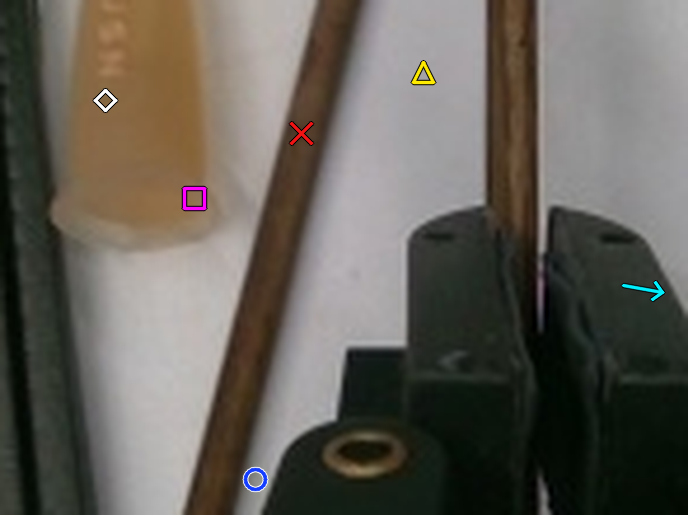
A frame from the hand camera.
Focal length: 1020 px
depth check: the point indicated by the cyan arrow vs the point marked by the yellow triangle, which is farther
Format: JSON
{"value": "point marked by the yellow triangle"}
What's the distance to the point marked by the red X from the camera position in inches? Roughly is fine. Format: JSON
{"value_in": 6}
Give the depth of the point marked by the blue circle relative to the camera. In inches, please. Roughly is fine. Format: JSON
{"value_in": 5}
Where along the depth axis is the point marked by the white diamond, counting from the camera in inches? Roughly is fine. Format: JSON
{"value_in": 5}
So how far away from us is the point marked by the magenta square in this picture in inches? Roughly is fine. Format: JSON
{"value_in": 5}
